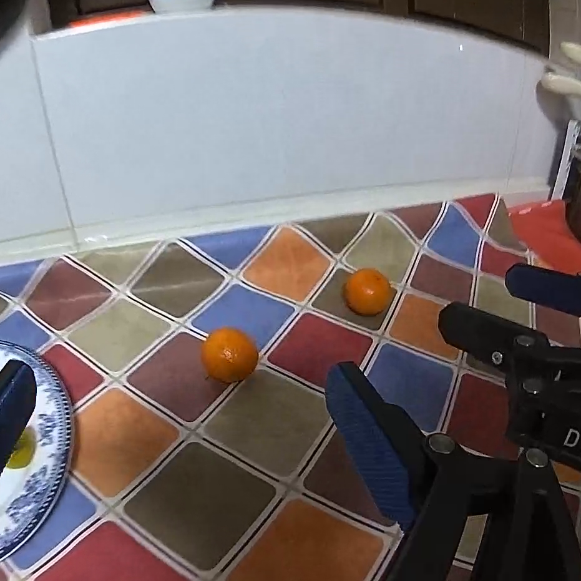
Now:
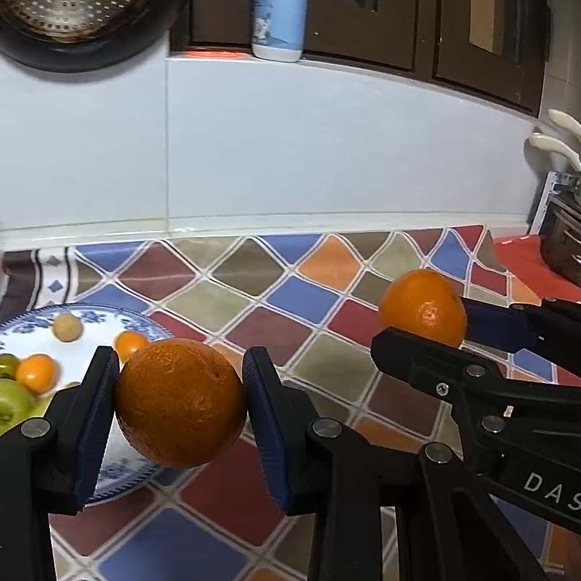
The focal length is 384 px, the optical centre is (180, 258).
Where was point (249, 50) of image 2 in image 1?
[147, 7]
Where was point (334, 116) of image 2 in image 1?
[269, 71]
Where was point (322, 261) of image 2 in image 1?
[275, 261]
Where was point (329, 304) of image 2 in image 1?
[279, 322]
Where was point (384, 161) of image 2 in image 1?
[351, 122]
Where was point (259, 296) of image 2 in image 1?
[184, 317]
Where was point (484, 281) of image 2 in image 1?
[498, 267]
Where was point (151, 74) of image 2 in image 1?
[19, 61]
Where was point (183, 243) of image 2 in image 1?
[90, 256]
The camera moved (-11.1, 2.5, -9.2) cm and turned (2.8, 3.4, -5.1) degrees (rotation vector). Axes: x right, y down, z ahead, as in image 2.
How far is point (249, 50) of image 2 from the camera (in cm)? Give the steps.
Match in image 1: (147, 7)
Lens distortion: too large to triangulate
Depth by eye ≈ 41.5 cm
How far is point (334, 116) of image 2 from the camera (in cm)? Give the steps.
Match in image 1: (269, 71)
Lens distortion: too large to triangulate
Depth by eye ≈ 41.4 cm
